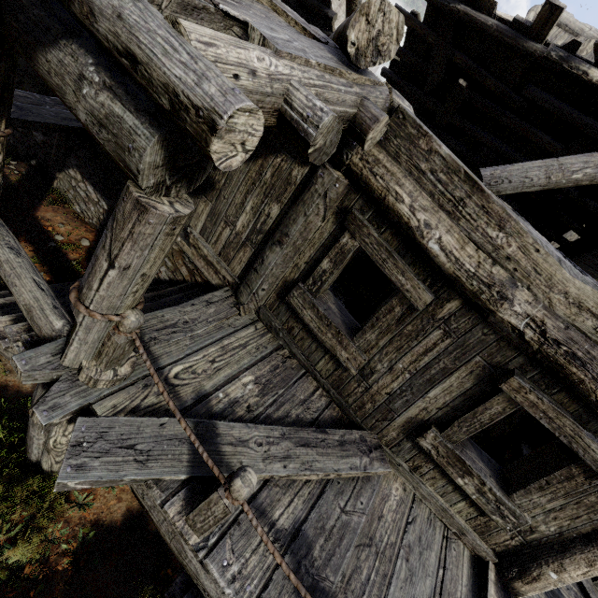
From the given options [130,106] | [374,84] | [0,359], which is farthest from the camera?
[0,359]

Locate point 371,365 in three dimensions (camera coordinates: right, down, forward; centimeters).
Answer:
(93, 86, 385)

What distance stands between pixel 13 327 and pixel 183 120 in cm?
310

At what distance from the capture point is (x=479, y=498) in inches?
136

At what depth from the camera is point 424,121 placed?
917cm

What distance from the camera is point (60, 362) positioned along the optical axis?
2629 mm

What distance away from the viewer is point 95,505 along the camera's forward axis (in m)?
3.90

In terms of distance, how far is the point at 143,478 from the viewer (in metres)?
2.40

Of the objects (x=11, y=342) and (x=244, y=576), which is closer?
(x=244, y=576)

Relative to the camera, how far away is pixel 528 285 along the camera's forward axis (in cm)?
283

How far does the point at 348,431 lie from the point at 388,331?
1.37m

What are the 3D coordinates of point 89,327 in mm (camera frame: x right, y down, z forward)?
(-1679, 228, 2393)

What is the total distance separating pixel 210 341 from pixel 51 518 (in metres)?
2.78

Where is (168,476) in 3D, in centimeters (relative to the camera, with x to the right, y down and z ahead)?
(-108, 148, 248)

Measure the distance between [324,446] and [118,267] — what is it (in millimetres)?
2819

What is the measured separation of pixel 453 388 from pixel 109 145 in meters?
3.85

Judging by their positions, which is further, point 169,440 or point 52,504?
point 52,504

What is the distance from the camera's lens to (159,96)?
4.53 feet

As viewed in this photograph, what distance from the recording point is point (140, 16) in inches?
54.2

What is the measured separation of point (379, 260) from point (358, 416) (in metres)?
2.13

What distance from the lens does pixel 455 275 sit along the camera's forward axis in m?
3.05

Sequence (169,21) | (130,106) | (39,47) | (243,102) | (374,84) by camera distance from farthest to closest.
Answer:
1. (374,84)
2. (39,47)
3. (130,106)
4. (169,21)
5. (243,102)

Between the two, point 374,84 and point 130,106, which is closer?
point 130,106
